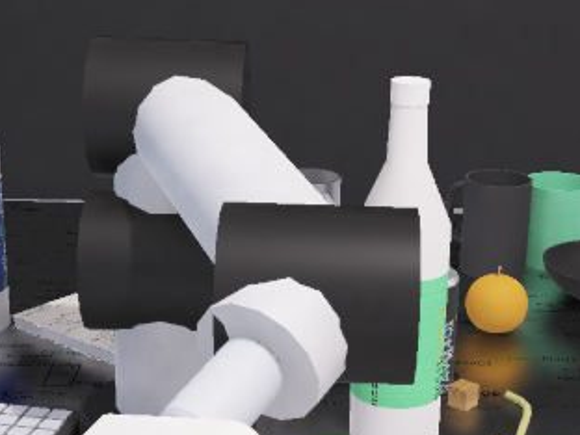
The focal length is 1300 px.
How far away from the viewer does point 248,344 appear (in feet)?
2.399

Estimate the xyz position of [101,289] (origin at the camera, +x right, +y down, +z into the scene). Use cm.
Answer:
(-14.0, 5.4, 98.2)

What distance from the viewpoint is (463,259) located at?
1.485m

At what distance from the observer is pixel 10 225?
1.626 metres

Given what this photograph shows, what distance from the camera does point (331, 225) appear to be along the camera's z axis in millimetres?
763

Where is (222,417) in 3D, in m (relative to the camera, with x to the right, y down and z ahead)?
(-0.036, 0.107, 0.695)

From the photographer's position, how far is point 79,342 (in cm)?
125.3

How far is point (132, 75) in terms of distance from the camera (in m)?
0.996

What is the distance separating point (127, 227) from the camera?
98.6 cm

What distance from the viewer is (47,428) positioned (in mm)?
1061

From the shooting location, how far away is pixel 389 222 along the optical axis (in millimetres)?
765

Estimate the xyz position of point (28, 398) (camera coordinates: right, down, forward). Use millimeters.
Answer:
(-229, 159, 1154)
